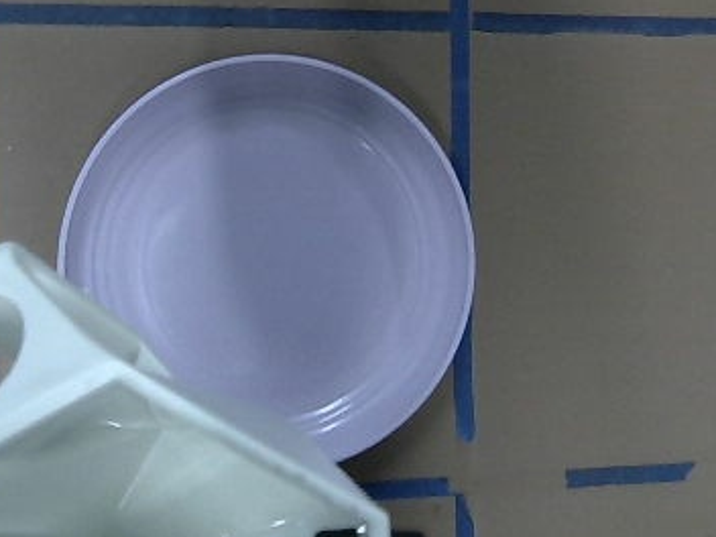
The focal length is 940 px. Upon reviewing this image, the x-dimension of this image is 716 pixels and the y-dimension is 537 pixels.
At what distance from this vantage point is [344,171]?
0.467 metres

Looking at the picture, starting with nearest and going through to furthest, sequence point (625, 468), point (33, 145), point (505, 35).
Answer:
point (33, 145) < point (505, 35) < point (625, 468)

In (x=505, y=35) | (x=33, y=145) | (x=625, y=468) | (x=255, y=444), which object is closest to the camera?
(x=255, y=444)

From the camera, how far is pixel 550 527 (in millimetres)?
510

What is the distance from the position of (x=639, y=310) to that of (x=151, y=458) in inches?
14.52

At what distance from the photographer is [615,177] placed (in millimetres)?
504

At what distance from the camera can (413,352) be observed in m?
0.475

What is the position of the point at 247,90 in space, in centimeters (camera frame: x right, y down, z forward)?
(-5.3, -8.5, 44.6)

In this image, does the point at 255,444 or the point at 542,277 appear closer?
the point at 255,444

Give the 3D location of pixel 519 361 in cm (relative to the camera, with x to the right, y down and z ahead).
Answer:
(8.4, 4.8, 50.0)

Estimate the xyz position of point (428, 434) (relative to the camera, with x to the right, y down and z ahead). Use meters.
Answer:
(0.036, 0.086, 0.493)

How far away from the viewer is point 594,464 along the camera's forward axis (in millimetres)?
513

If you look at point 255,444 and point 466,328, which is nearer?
point 255,444

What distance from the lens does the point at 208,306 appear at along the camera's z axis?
46.0 cm

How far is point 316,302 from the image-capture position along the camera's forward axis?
47.1 cm

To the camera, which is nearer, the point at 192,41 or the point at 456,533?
the point at 192,41

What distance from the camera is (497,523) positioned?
504 mm

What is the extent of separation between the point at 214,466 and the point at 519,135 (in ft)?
1.095

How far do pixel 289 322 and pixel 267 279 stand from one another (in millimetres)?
24

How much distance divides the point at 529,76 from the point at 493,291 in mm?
114

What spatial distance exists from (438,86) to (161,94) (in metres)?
0.142

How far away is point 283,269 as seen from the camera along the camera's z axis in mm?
466

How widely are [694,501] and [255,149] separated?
1.001 feet
